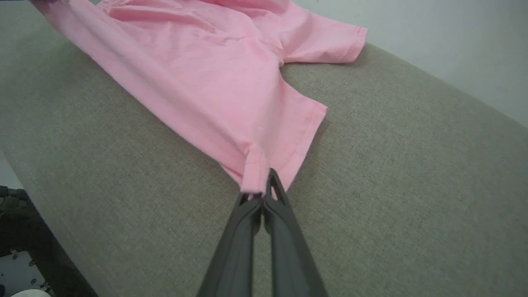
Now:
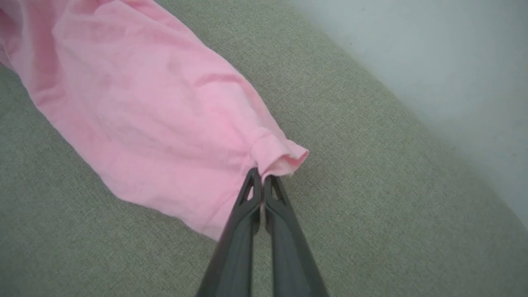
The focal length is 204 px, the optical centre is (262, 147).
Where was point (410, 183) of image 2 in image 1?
[446, 98]
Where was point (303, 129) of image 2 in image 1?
[356, 63]
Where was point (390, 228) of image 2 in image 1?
[448, 122]
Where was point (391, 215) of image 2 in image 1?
[444, 114]
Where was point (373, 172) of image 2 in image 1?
[417, 89]
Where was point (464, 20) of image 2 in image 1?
out of view
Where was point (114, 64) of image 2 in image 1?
out of view
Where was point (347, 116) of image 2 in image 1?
[382, 60]
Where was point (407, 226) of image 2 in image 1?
[459, 121]
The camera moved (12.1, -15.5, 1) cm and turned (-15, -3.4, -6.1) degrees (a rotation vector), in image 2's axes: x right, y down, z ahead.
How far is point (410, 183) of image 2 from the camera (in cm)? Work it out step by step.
Match in image 1: (446, 98)
Lens distortion: too large to triangulate
Depth by eye ≈ 23.6 cm
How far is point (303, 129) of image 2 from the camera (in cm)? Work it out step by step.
Match in image 1: (356, 63)
Lens distortion: small
With the camera's turn undone = (356, 63) rotated by (15, 3.4, 6.1) degrees = (401, 1)
Disparity in y = 1 − 129 = -128 px
Pixels from centre = 1 − 147 = -146 px
Depth = (focal length × move down − pixels from centre × move ahead) ÷ disparity = (204 × (-15.5) − (-146) × 1) ÷ (-128) = (-3162 − (-146)) ÷ (-128) = -3016 ÷ (-128) = 23.6 cm
